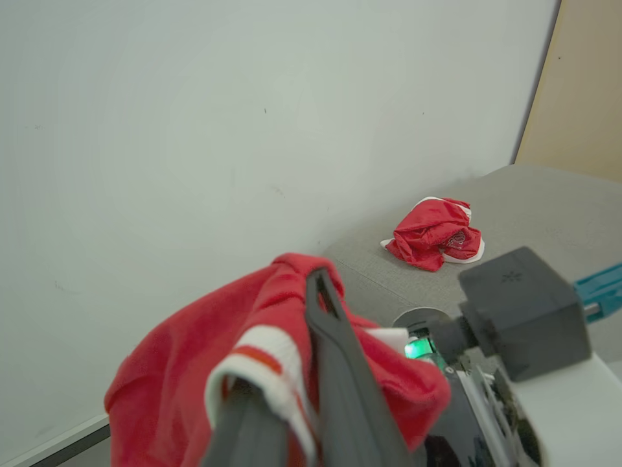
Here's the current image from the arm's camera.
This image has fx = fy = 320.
(1) Could you estimate how far the surface at (x=523, y=111) is from the camera?
Solution: About 149.3 centimetres
(2) Estimate how far from the lens the surface at (x=472, y=176) is.
Solution: About 136.6 centimetres
(3) Is the surface at (x=139, y=255) less than 20 centimetres from the camera? True or false?
Solution: False
(4) What's the length of the vector from the surface at (x=523, y=111) to the surface at (x=139, y=255)?
Solution: About 170.4 centimetres
(5) Determine whether the surface at (x=356, y=211) or the surface at (x=47, y=298) is closer to the camera.
Solution: The surface at (x=47, y=298)
(6) For this photo, is the surface at (x=305, y=114) or the surface at (x=201, y=74) closer to the camera?
Solution: The surface at (x=201, y=74)
(7) What distance separates the surface at (x=47, y=298) from the surface at (x=356, y=211)?
Solution: About 73.6 centimetres
